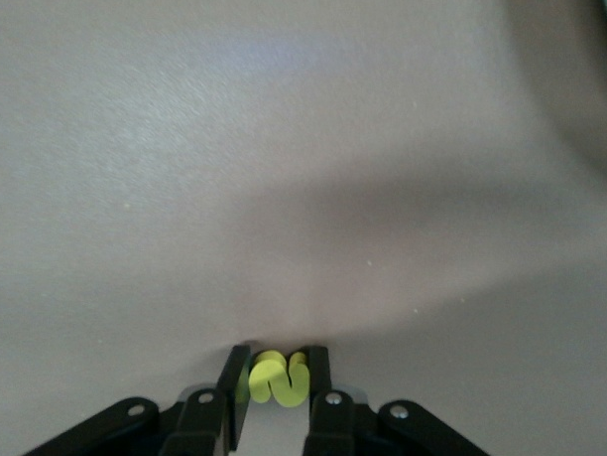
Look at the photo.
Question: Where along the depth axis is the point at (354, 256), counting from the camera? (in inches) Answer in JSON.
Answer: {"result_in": 6.0}

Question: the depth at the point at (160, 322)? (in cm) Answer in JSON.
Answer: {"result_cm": 16.3}

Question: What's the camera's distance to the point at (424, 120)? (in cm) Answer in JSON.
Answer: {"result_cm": 14.1}

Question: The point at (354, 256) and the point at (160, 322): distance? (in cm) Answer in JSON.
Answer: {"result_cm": 8.7}

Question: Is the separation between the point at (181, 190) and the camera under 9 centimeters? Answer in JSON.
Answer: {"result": false}

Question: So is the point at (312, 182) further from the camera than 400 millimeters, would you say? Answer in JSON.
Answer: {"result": false}

